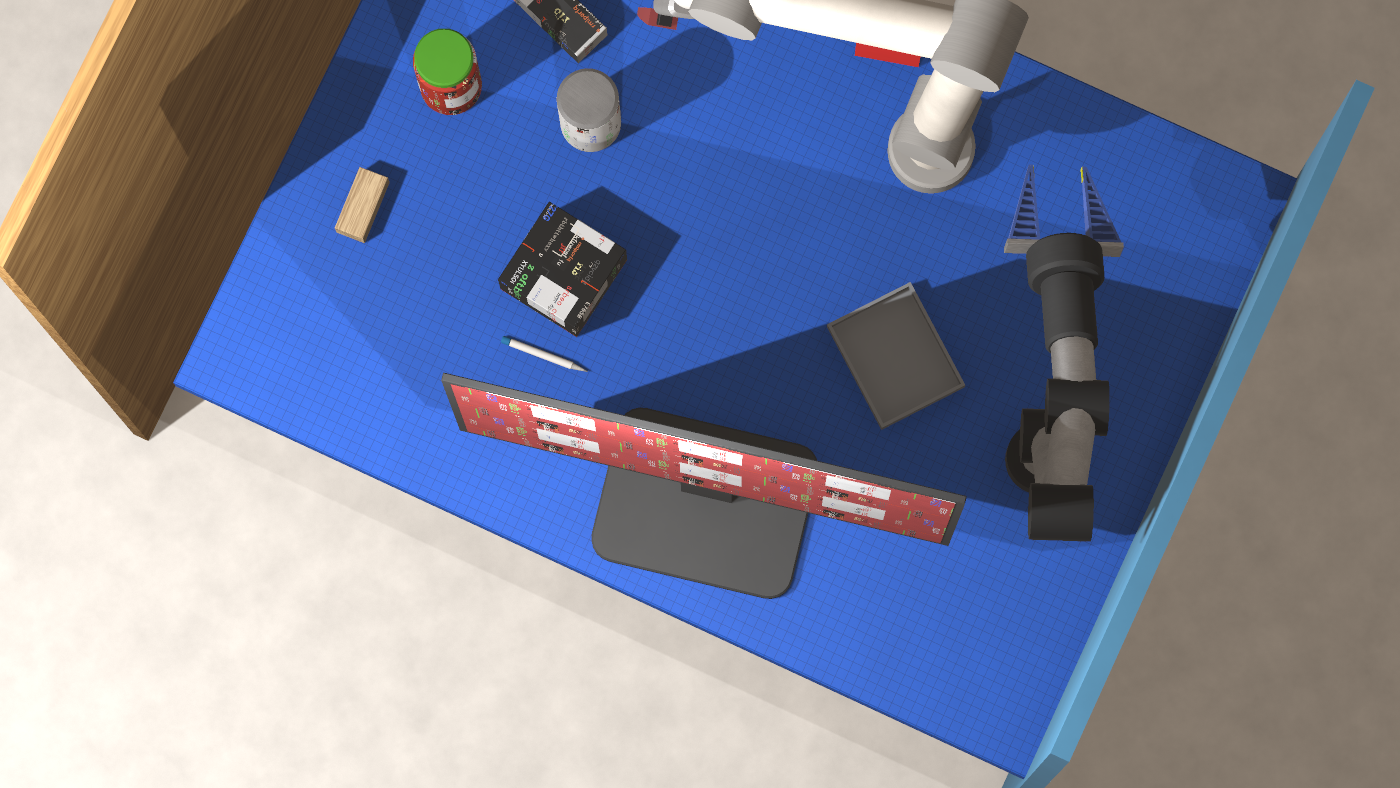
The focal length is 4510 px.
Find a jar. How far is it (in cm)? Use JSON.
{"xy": [447, 71], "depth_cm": 476.6}
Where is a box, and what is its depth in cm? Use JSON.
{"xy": [562, 269], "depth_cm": 481.0}
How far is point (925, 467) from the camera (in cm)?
483.4
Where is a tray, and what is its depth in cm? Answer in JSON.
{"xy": [895, 355], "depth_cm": 485.1}
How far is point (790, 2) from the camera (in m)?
4.394
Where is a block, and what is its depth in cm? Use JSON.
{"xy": [362, 205], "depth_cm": 485.6}
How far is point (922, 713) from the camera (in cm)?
479.2
